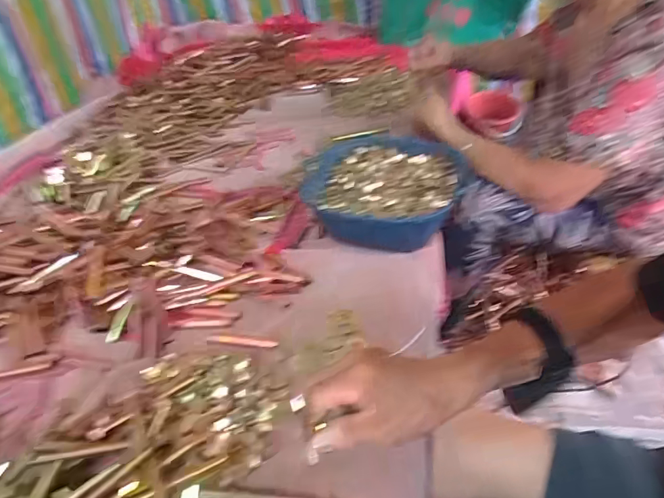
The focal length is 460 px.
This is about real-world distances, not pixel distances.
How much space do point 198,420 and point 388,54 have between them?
1176 millimetres

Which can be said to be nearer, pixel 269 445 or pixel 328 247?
pixel 269 445

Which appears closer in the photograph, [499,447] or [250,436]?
[250,436]

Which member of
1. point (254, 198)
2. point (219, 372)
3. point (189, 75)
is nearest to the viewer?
point (219, 372)

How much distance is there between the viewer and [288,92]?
3.800 feet

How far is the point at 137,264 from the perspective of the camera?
591 millimetres

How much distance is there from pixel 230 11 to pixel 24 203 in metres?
0.992

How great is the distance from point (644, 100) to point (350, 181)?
1.345ft

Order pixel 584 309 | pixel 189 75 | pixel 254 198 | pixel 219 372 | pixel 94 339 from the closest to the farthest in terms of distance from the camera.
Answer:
pixel 584 309 → pixel 219 372 → pixel 94 339 → pixel 254 198 → pixel 189 75

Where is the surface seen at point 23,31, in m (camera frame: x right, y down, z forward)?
(-0.713, -0.503, 1.055)

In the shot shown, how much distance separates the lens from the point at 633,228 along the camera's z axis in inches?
32.17

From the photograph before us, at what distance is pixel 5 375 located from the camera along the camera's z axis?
20.28 inches

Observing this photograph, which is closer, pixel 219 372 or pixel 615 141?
pixel 219 372

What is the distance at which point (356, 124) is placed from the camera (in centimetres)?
98.0

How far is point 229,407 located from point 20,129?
93.1 centimetres

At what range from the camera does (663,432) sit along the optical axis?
85.0cm

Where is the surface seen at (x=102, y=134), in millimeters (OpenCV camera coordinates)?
(-448, -224, 890)

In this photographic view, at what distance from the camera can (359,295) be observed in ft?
1.958

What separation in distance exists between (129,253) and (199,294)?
11.4 cm

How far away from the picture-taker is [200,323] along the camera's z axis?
55.4 centimetres

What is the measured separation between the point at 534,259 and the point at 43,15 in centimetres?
126.7

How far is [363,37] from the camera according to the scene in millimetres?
1326

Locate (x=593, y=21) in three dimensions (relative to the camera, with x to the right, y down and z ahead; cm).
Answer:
(39.6, -34.4, 68.7)
